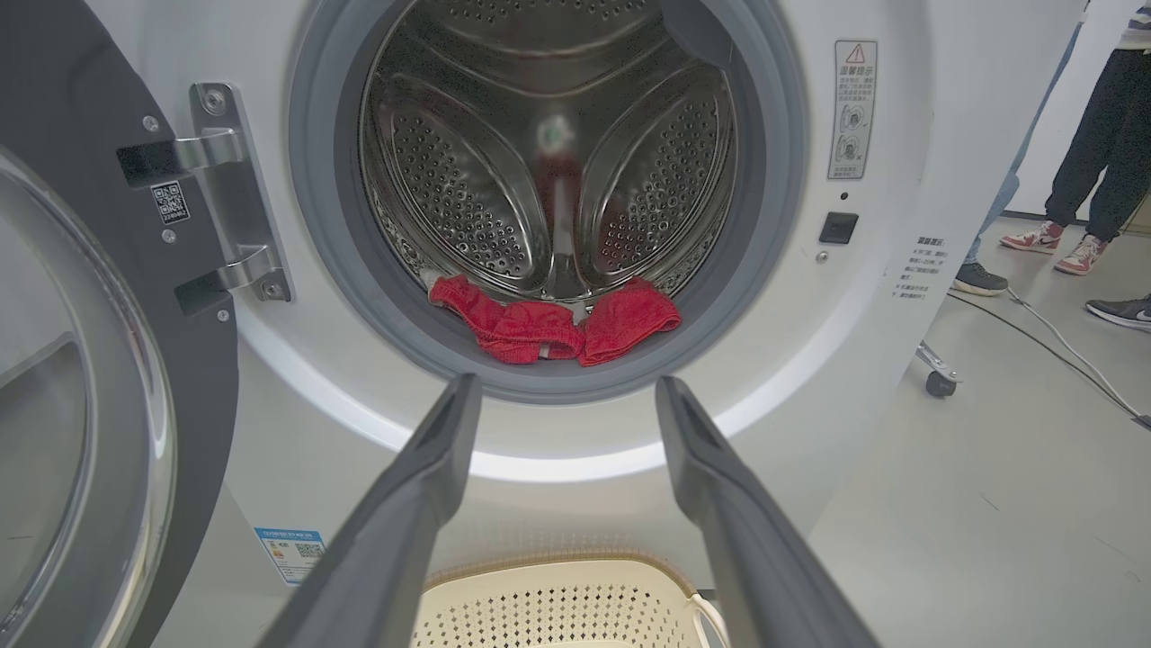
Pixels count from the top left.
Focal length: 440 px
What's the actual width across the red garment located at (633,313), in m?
0.070 m
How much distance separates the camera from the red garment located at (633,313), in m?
0.341 m
